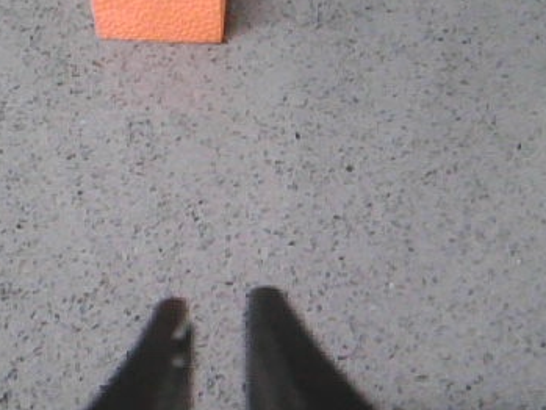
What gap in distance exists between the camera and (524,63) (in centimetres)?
36.2

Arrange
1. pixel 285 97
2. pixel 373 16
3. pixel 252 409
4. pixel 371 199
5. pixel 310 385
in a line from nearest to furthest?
pixel 310 385 < pixel 252 409 < pixel 371 199 < pixel 285 97 < pixel 373 16

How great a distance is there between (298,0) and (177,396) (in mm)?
311

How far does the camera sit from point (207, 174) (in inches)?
12.75

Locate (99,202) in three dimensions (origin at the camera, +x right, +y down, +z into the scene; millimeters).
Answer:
(-72, -1, 314)

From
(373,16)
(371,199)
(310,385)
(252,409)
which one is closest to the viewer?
(310,385)

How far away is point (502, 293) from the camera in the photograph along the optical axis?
30.5 cm

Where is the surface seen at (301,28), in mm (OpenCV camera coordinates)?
(14, -85, 367)

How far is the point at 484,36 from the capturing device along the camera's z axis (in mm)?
370

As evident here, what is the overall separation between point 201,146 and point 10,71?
0.10 metres

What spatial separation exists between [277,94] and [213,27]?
44mm

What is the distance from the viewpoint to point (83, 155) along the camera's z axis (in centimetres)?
32.5

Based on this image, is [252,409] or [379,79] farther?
[379,79]

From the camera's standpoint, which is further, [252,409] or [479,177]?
[479,177]

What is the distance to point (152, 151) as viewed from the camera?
328 mm

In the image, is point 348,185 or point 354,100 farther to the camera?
point 354,100

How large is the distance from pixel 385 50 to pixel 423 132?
4.8 centimetres

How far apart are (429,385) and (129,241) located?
0.407 feet

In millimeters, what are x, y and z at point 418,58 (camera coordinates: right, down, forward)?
(68, -68, 361)

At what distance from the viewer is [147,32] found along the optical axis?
0.35 m

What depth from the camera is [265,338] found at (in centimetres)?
10.1

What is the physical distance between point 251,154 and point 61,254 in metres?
0.09

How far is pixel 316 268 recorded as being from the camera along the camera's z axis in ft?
1.00
